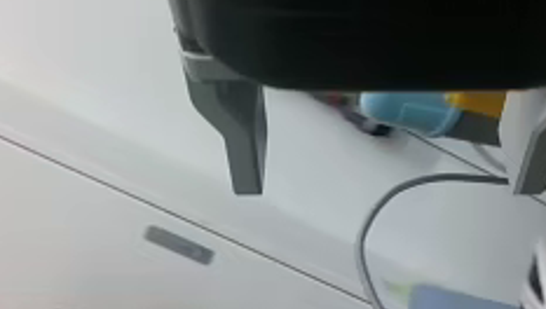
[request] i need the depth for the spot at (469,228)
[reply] about 1.31 metres
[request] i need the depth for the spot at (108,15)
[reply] about 1.32 metres
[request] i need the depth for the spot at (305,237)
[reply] about 1.29 metres
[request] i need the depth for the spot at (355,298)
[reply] about 1.18 metres
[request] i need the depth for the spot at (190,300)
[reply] about 1.18 metres
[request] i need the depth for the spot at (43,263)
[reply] about 1.19 metres
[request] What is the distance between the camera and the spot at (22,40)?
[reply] about 1.34 metres
